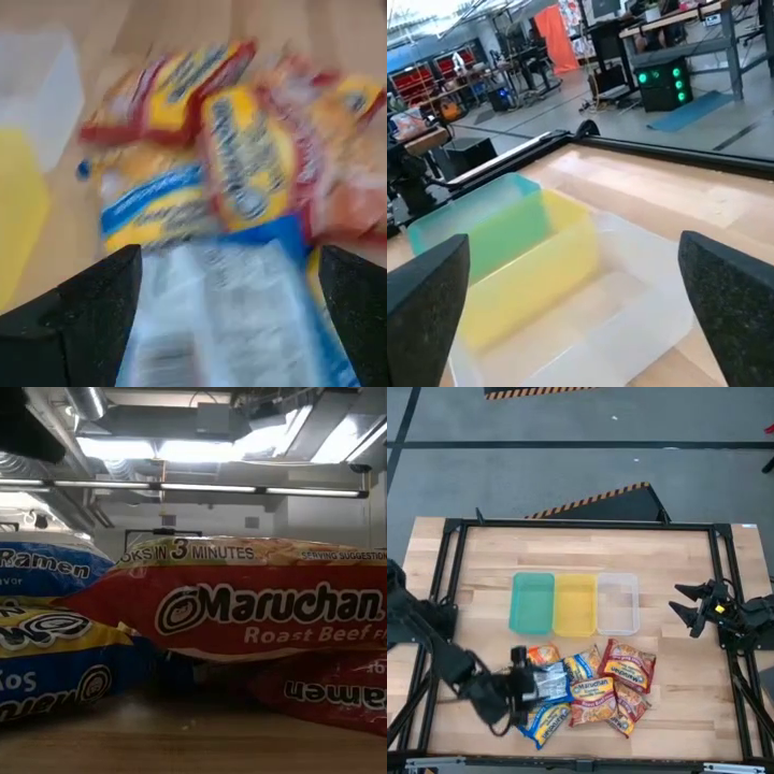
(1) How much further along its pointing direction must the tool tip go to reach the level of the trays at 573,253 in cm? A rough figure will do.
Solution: 21
